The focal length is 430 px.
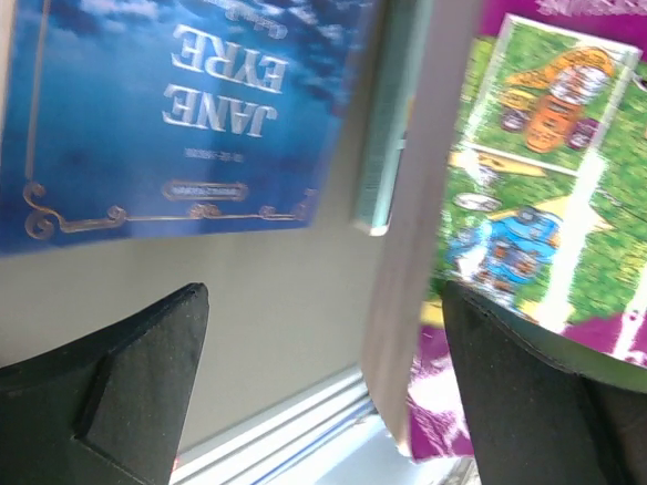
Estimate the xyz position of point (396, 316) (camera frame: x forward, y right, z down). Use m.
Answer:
(0.163, 0.027, 0.028)

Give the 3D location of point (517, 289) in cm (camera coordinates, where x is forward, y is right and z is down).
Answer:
(14.5, 6.5, 1.6)

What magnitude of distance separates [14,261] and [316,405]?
0.960 ft

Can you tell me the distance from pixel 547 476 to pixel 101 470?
82 mm

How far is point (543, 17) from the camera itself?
5.16 inches

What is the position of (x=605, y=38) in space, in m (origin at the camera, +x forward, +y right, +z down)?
(0.130, 0.086, -0.062)

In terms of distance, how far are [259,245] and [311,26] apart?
0.119 metres

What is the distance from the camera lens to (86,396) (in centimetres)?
7.5

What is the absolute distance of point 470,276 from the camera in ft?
0.480

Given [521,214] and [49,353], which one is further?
[521,214]

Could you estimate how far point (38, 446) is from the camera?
0.063m

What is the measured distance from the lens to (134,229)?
6.07 inches

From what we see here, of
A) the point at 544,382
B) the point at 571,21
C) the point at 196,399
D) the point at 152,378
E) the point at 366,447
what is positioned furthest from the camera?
the point at 366,447

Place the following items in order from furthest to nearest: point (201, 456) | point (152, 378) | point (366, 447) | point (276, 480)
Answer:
point (366, 447) > point (276, 480) > point (201, 456) > point (152, 378)

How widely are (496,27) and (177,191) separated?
122 millimetres

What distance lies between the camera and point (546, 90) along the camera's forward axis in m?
0.134

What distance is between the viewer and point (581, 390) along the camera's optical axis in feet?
0.221

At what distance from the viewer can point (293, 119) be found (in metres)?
0.191

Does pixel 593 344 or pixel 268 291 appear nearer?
pixel 593 344

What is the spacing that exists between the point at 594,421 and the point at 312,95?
0.167 metres

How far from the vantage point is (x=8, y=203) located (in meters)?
0.118

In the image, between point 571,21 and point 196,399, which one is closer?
point 571,21

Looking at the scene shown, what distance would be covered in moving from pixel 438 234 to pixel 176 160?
9.7 centimetres
